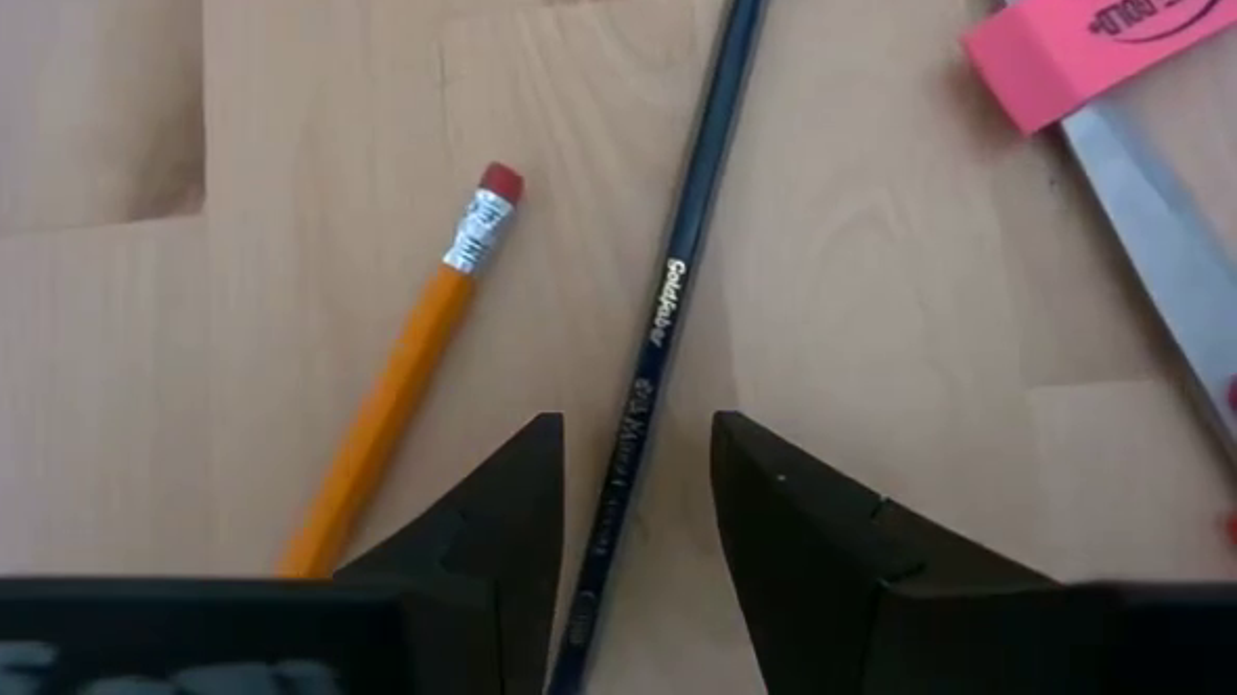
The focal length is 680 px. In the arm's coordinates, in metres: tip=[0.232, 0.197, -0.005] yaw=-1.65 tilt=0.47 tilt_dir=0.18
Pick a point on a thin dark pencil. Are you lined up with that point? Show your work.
Thin dark pencil: pixel (737, 42)
Where the gripper would land: (634, 433)
Gap right in the image ≈ 0.019 m
Gap up in the image ≈ 0.067 m
Image right, in the arm's axes = (cos(yaw), sin(yaw)) = (cos(-1.65), sin(-1.65)) = (-0.079, -0.997)
Image up, in the arm's axes = (-sin(yaw), cos(yaw)) = (0.997, -0.079)
Move = gap right · image right + gap up · image up = 0.019 · (-0.079, -0.997) + 0.067 · (0.997, -0.079) = (0.065, -0.024) m
New position = tip + move = (0.232, 0.197) + (0.065, -0.024) = (0.297, 0.173) m
Length of the move = √(0.065² + (-0.024)²) = 0.069 m
Lined up (within 0.02 m)? 0.069 ≥ 0.02, so no
